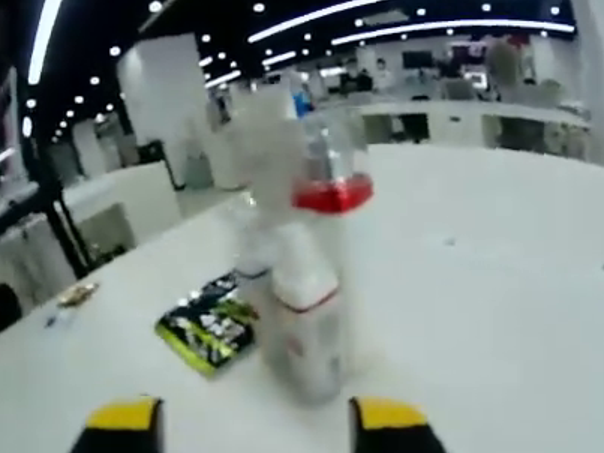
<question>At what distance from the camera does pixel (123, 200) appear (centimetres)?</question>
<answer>168.4 centimetres.</answer>
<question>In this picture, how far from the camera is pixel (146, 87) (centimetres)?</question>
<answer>372.2 centimetres.</answer>
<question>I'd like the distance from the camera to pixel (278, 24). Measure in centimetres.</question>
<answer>477.8 centimetres.</answer>
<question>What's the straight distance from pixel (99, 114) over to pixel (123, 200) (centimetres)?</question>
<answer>391.6 centimetres.</answer>
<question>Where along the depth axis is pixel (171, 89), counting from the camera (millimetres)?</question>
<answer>3966 millimetres.</answer>
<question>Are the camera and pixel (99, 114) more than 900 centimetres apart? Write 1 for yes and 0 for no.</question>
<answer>0</answer>
